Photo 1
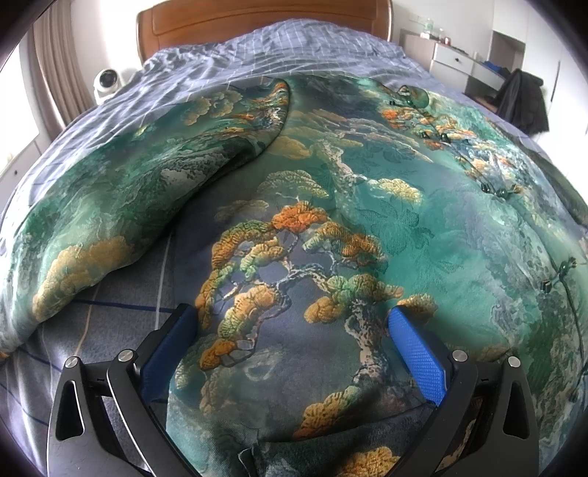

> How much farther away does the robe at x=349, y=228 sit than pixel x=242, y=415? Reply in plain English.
It's 2.1 in farther away.
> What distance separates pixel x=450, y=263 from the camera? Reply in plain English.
Close to 3.8 in.
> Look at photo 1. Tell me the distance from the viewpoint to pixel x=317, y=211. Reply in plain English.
Looks like 4.6 in.
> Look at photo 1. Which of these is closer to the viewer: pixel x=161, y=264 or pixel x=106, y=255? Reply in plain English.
Pixel x=106, y=255.
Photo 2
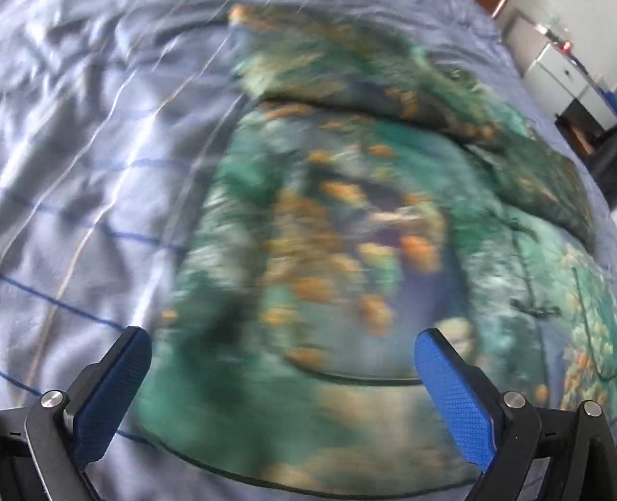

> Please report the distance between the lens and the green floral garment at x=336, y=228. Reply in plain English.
Maybe 7.6 in.
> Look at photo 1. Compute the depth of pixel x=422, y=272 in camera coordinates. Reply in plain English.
Estimated at 3.7 in.
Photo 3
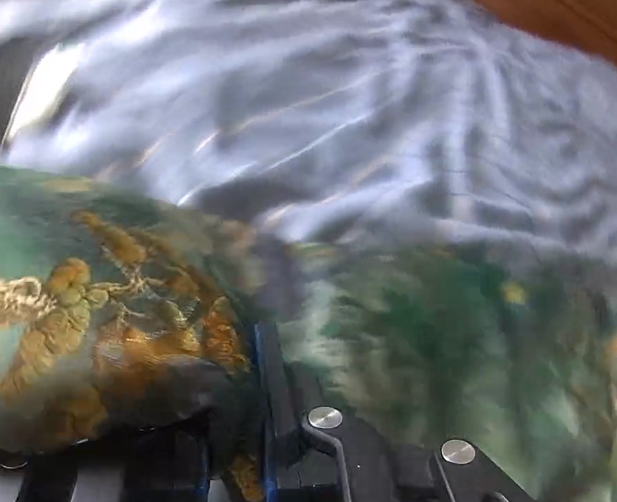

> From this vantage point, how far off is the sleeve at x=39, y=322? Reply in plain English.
That's 2.6 in.
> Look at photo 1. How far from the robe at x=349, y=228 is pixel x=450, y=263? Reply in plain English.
Approximately 2.3 in.
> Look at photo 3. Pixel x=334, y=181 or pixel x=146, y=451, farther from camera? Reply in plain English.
It's pixel x=334, y=181.
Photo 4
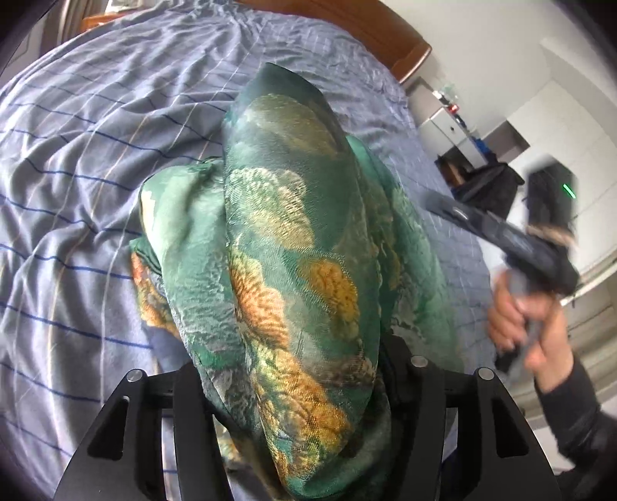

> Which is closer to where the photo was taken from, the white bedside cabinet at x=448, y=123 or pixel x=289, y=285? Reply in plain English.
The nearer one is pixel x=289, y=285.
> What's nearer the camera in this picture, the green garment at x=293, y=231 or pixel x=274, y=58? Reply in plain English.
The green garment at x=293, y=231, I think.
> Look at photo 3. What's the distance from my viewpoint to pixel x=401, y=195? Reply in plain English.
That's 12.7 in.
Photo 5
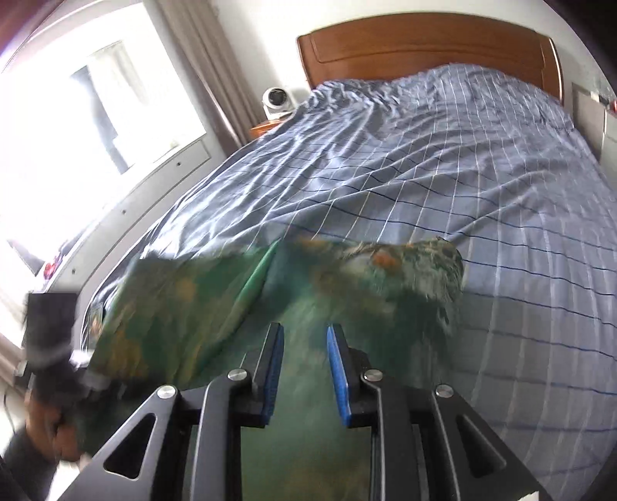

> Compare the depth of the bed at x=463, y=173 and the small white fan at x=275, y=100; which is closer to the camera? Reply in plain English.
The bed.
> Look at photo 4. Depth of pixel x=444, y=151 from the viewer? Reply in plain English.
63.8 in from the camera.
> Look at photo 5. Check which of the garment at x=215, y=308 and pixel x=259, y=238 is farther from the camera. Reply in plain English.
That would be pixel x=259, y=238.
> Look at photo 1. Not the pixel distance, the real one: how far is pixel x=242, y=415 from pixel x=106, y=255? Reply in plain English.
My estimate is 3.8 in.
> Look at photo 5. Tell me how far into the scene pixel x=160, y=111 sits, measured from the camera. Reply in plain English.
Close to 70.6 in.
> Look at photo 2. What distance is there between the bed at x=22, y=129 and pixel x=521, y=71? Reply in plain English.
Around 80.6 in.
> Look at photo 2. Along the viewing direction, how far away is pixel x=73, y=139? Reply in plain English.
Pixel x=73, y=139 sits about 7.2 in away.
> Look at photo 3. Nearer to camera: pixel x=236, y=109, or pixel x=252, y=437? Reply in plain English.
Looks like pixel x=252, y=437.
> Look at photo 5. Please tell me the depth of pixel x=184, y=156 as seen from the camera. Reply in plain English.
65.7 in, roughly.
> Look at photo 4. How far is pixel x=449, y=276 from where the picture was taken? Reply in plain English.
The camera is 15.9 in from pixel x=449, y=276.
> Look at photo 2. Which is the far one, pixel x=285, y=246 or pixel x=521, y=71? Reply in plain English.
That's pixel x=521, y=71.
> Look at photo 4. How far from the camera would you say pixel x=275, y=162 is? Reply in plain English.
2.9 in, roughly.
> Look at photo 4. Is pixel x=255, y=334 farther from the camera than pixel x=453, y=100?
No.
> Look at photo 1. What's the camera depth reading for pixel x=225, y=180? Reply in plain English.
It's about 5.1 in away.
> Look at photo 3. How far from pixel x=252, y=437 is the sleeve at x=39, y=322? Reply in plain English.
About 1.8 in apart.
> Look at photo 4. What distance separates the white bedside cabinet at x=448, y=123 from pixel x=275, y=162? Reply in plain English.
Close to 75.9 in.
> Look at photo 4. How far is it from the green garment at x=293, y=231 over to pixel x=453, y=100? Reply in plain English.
Estimated: 93.1 in.
